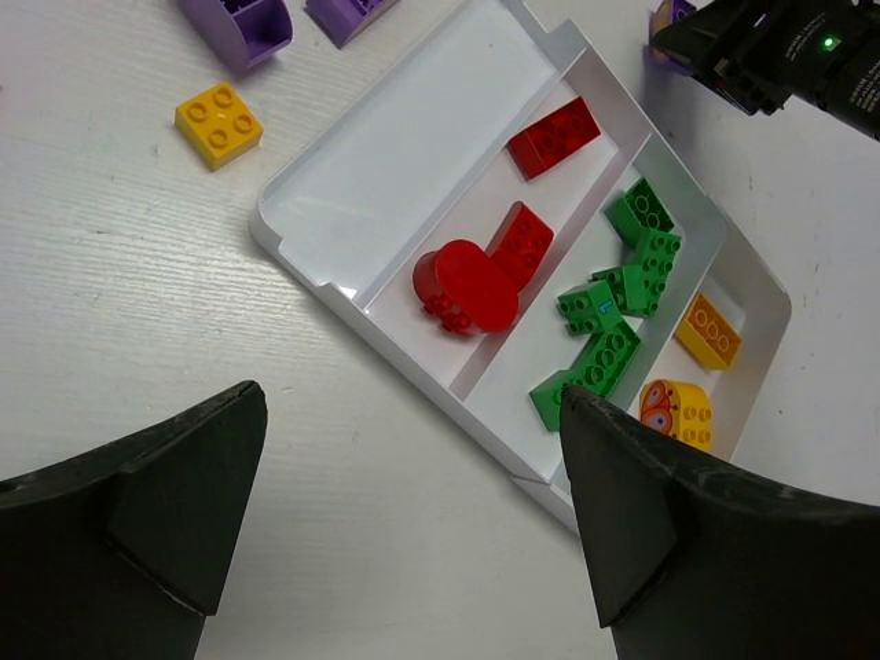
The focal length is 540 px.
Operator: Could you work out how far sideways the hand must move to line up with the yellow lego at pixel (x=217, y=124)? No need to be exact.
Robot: left by 4 inches
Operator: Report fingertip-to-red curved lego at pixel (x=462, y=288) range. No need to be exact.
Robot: 7 inches
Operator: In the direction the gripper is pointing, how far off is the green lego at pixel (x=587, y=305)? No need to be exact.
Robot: 7 inches
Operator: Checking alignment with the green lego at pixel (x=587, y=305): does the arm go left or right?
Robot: right
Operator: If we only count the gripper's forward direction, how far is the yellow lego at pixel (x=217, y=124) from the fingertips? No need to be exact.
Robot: 7 inches
